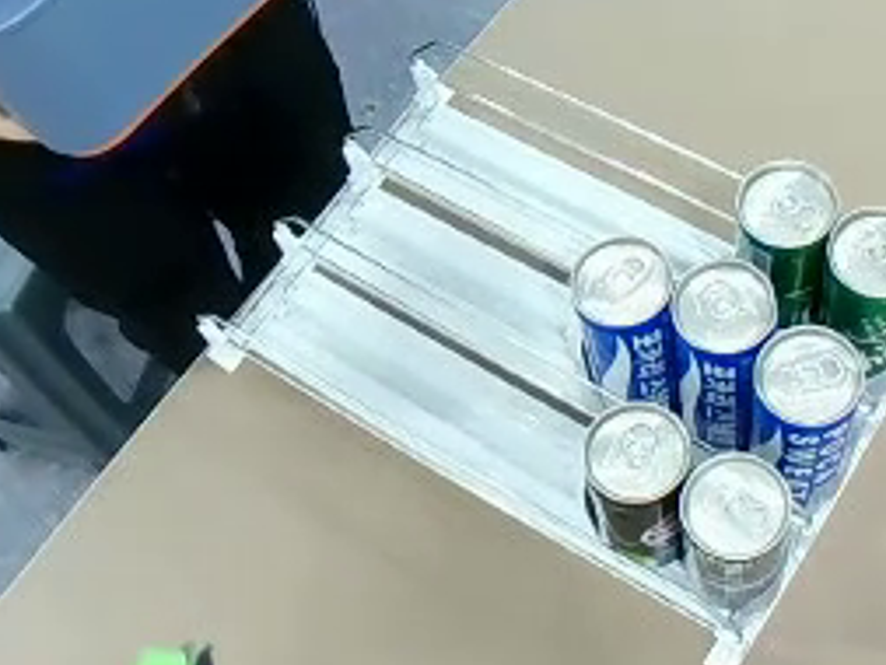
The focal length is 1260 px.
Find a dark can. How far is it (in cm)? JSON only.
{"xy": [639, 446], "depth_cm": 59.2}
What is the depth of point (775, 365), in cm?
58.4
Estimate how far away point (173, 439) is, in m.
0.758
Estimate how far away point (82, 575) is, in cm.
72.0
